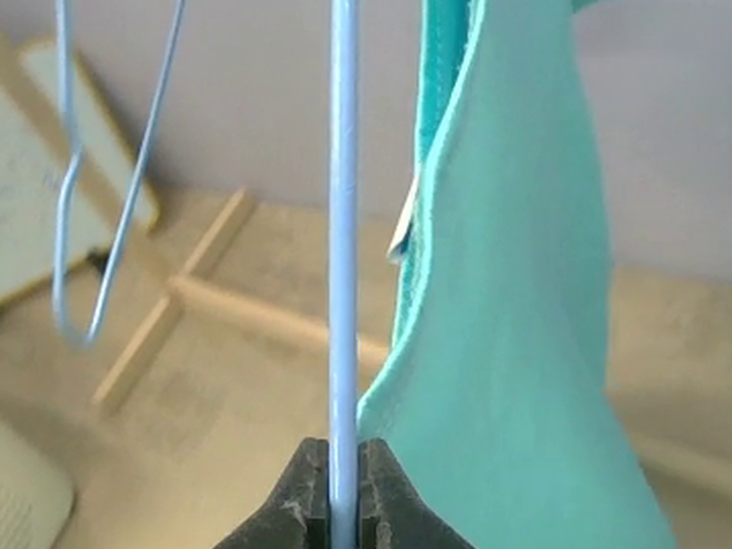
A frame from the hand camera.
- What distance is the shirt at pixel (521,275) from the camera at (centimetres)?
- 20.8 centimetres
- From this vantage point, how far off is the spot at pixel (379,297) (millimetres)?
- 771 millimetres
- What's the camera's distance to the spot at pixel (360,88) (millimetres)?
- 698 millimetres
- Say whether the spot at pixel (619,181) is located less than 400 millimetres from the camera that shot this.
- Nope
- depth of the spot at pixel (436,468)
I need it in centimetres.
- 17.5 centimetres
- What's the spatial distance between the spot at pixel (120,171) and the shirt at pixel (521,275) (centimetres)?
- 72.4 centimetres
